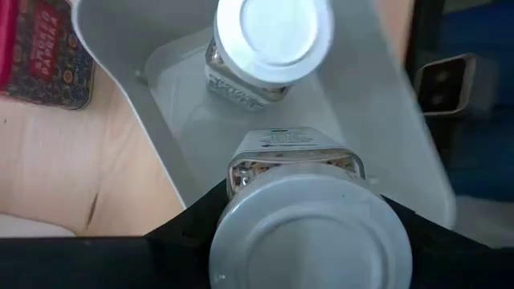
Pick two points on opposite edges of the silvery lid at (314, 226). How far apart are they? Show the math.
Actual size: about 4.3 cm
Opposite edges: (218, 226), (402, 226)
Size in pixels = 402 - 218 = 184 px
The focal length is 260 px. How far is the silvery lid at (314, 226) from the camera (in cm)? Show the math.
Depth = focal length * actual size / size in pixels = 260 * 4.3 / 184 = 6.1 cm
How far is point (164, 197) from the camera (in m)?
0.198
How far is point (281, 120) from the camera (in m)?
0.212
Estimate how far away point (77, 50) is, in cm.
16.1
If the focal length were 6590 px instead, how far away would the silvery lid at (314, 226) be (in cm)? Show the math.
Depth = focal length * actual size / size in pixels = 6590 * 4.3 / 184 = 154.0 cm
